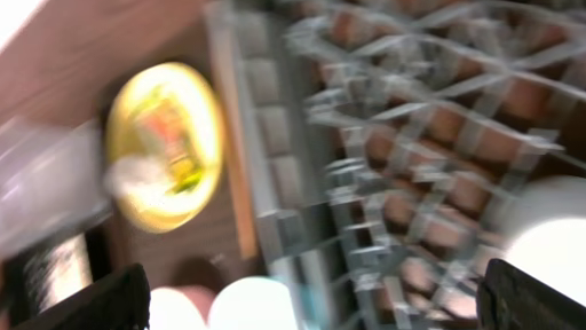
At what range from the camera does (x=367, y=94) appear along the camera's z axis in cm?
29.8

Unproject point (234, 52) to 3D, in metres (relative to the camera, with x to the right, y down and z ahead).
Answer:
(-0.042, -0.080, 0.263)

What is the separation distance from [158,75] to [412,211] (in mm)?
318

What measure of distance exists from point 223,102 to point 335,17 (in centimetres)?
14.9

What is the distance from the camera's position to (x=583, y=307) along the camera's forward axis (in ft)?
0.215

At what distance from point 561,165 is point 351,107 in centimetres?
15.3

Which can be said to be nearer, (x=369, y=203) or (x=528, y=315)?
(x=528, y=315)

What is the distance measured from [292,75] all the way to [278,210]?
121 millimetres

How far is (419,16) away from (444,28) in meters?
0.022

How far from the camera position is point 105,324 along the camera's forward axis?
0.079m

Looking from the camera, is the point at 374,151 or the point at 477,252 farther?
the point at 374,151

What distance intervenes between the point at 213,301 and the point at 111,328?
0.346 meters

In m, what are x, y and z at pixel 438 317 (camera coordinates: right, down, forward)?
(0.111, 0.116, 0.278)

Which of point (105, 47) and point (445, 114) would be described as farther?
point (105, 47)

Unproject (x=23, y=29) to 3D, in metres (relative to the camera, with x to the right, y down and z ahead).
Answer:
(-0.465, -0.235, 0.649)

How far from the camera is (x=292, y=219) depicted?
0.263 meters

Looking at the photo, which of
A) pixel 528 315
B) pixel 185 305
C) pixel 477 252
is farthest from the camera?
pixel 185 305

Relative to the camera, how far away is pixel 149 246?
47.0 centimetres

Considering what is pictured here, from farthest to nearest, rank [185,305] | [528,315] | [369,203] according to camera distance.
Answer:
[185,305] → [369,203] → [528,315]

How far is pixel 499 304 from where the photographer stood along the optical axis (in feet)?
0.277

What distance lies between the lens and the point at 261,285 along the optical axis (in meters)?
0.333

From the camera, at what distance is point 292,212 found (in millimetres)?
264

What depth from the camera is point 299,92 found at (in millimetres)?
311
